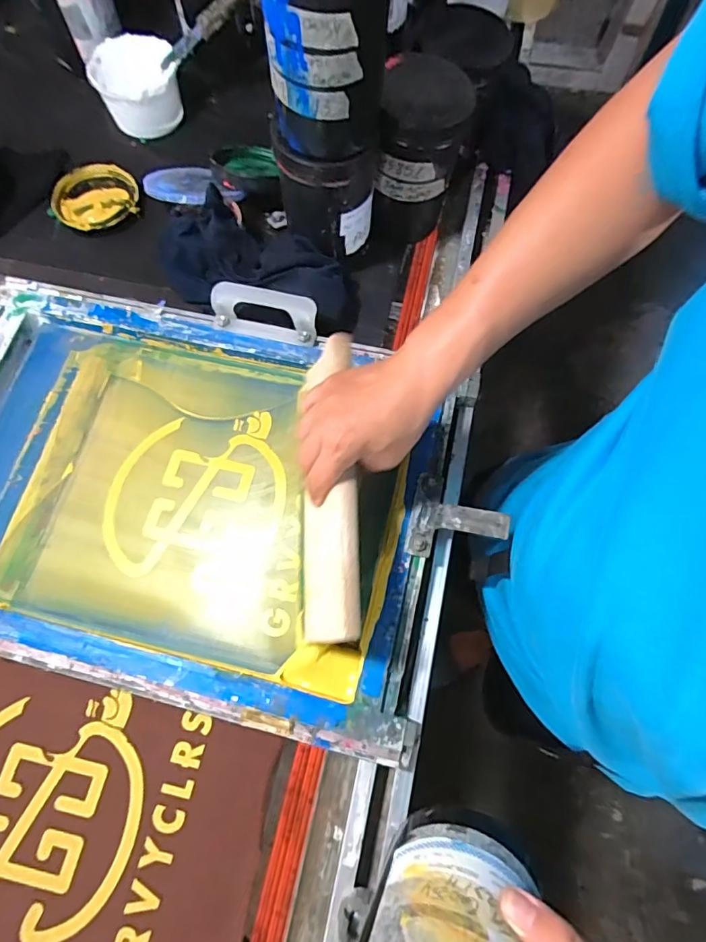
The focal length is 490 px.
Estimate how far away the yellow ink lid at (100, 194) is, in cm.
65.8
